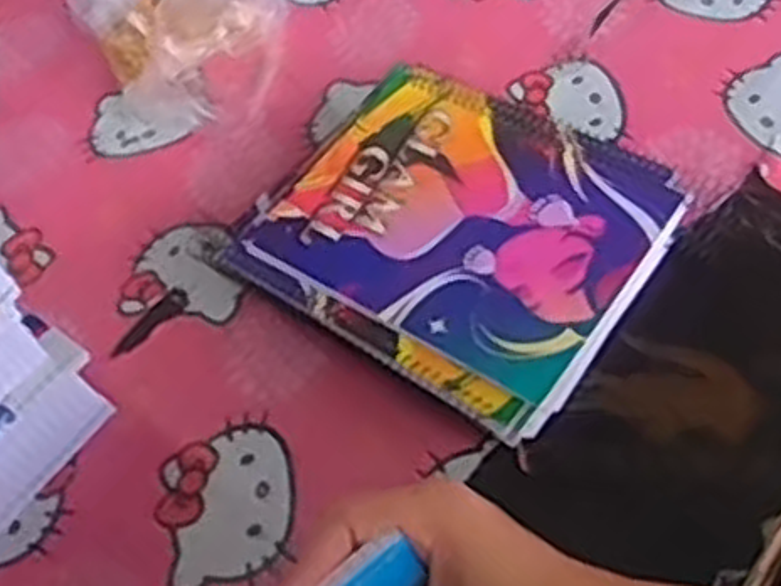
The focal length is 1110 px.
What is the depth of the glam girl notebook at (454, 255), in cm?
60.7
